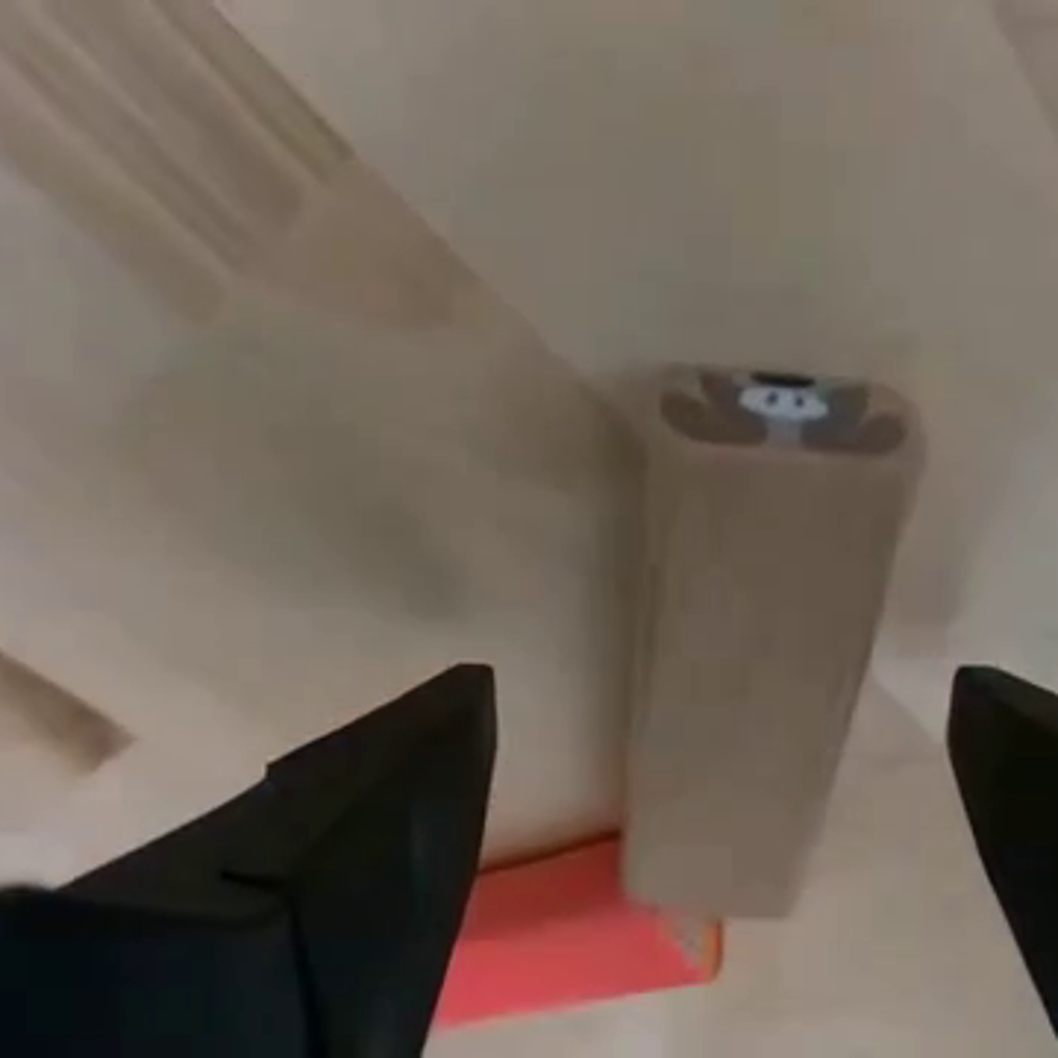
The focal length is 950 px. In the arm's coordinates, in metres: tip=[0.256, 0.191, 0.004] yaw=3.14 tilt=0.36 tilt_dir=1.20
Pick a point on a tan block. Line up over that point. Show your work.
Tan block: pixel (762, 636)
Where the gripper would land: (736, 694)
Gap right in the picture ≈ 0.002 m
Gap up in the picture ≈ 0.013 m
Picture right, in the arm's axes = (cos(yaw), sin(yaw)) = (cos(3.14), sin(3.14)) = (-1.000, 0.002)
Picture up, in the arm's axes = (-sin(yaw), cos(yaw)) = (-0.002, -1.000)
Move = gap right * picture right + gap up * picture up = 0.002 * (-1.000, 0.002) + 0.013 * (-0.002, -1.000) = (-0.002, -0.013) m
Goal = tip + move = (0.256, 0.191) + (-0.002, -0.013) = (0.254, 0.178) m
Length of the move = sqrt((-0.002)^2 + (-0.013)^2) = 0.013 m
Lined up before moving (within 0.02 m)? 0.013 < 0.02, so yes
